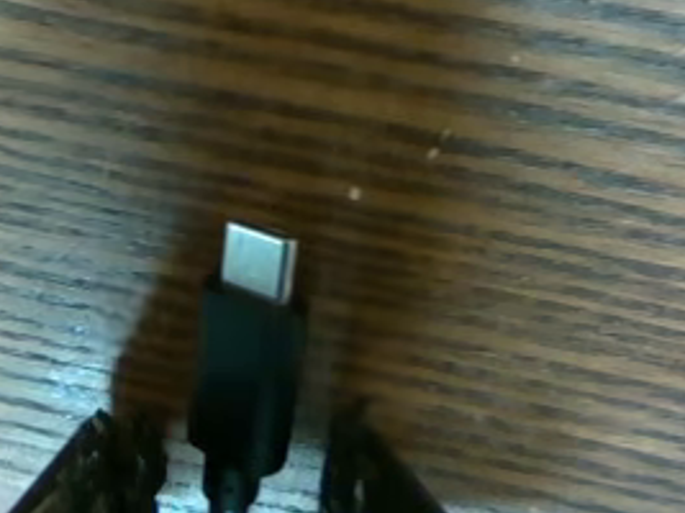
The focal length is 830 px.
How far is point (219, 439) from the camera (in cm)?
9.3
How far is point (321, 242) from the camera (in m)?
0.090
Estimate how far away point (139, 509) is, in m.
0.081
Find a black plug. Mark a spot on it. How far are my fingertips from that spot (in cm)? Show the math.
Where the fingertips would meet: at (245, 463), depth ≈ 9.5 cm
Black plug: at (250, 350), depth ≈ 9.1 cm
Forward = object depth - fingertip depth = 9.1 - 9.5 = -0.4 cm
Right of the fingertips ≈ 0.1 cm
Down from the fingertips ≈ -1.4 cm
Straight-line distance = √(forward² + right² + down²) = √((-0.4)² + 0.1² + (-1.4)²) = 1.5 cm
